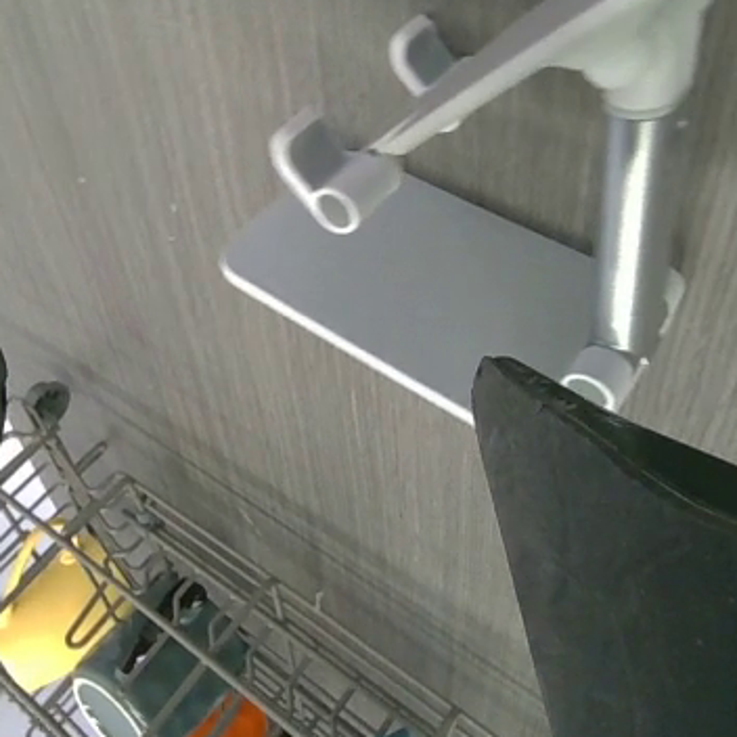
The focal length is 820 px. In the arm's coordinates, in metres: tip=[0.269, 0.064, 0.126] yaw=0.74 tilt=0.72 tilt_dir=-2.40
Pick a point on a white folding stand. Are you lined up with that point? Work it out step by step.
White folding stand: pixel (423, 283)
Spot straight below the gripper: (539, 93)
Offset right in the picture ≈ -0.002 m
Offset up in the picture ≈ -0.042 m
Picture right, in the arm's axes = (cos(yaw), sin(yaw)) = (cos(0.74), sin(0.74)) = (0.738, 0.674)
Picture up, in the arm's axes = (-sin(yaw), cos(yaw)) = (-0.674, 0.738)
Move = offset right * picture right + offset up * picture up = -0.002 * (0.738, 0.674) + (-0.042) * (-0.674, 0.738) = (0.027, -0.032) m
Target = tip + move = (0.269, 0.064) + (0.027, -0.032) = (0.296, 0.032) m
Length of the move = sqrt(0.027^2 + (-0.032)^2) = 0.042 m
Lined up (within 0.02 m)? 0.042 >= 0.02, so no
